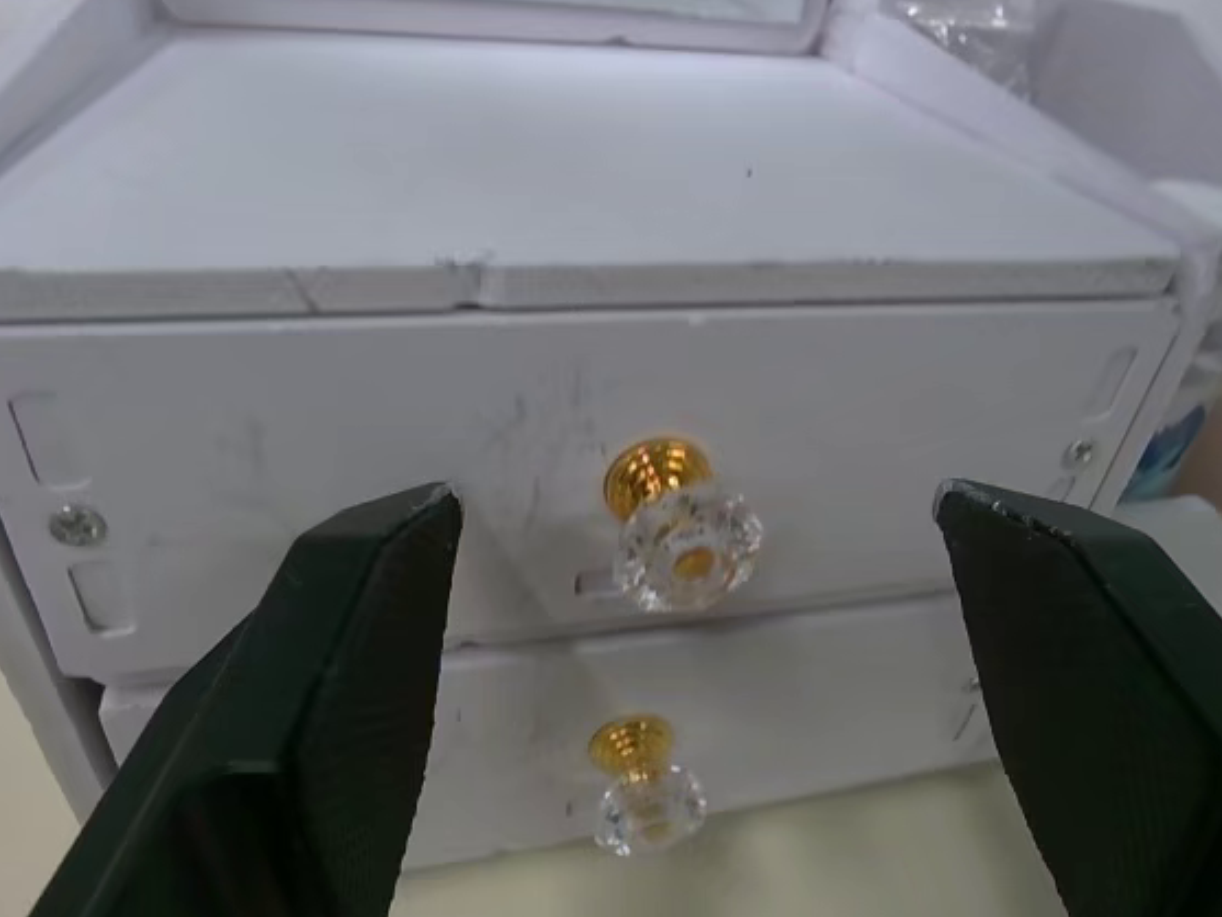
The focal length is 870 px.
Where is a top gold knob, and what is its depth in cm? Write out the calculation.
Location: (676, 534)
Opposite edges: (612, 465), (724, 594)
Apparent size = √((724 - 612)² + (594 - 465)²) = 171 px
True size ≈ 2.3 cm
Depth = focal length × true size / apparent size = 870 × 2.3 / 171 = 11.7 cm
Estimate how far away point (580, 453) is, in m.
0.107
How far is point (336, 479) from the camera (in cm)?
10.0
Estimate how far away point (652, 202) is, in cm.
11.7
